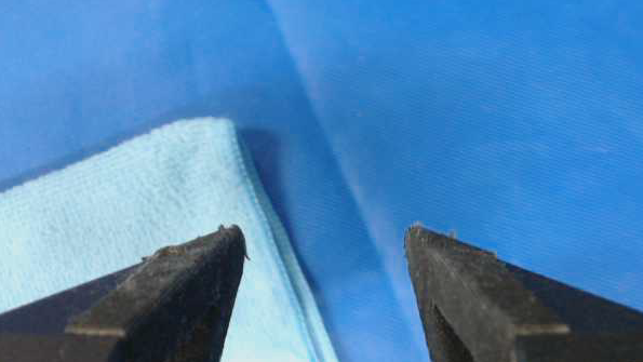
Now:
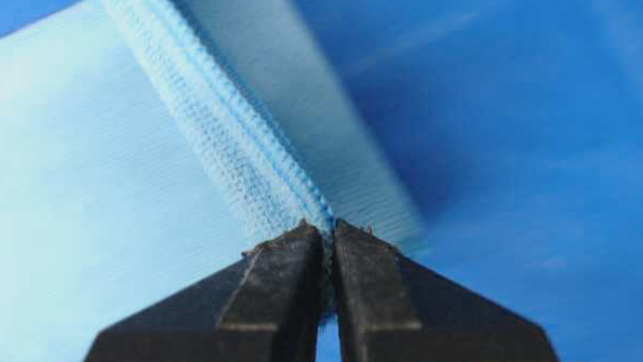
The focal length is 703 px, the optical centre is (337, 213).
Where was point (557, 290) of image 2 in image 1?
out of view
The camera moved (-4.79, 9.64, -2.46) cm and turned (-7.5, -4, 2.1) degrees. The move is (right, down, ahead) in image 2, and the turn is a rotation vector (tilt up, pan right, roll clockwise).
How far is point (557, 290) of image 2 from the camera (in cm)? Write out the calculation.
Match in image 1: out of view, so can't triangulate
Depth ≈ 24.3 cm
